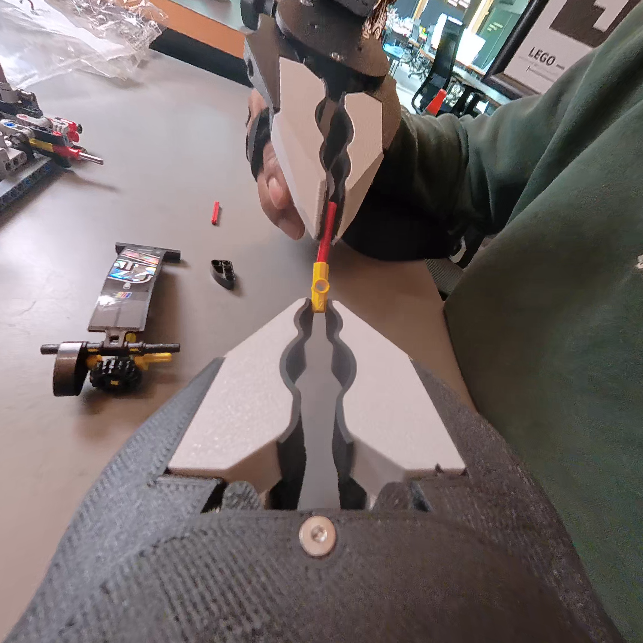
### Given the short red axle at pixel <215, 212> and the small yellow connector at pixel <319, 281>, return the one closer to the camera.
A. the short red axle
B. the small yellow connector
B.

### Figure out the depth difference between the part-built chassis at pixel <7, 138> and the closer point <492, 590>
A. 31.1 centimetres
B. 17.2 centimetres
B.

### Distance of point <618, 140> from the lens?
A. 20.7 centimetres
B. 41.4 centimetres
A.

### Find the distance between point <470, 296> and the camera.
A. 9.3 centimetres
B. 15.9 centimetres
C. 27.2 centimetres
C.

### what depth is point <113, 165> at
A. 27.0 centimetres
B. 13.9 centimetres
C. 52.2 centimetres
A.

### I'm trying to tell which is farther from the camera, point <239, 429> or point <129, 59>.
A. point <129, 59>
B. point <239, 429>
A.

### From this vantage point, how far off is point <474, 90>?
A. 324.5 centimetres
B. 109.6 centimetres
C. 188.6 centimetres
A.

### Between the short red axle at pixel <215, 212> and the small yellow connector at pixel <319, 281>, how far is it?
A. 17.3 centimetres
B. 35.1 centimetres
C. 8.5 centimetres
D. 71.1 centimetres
A.

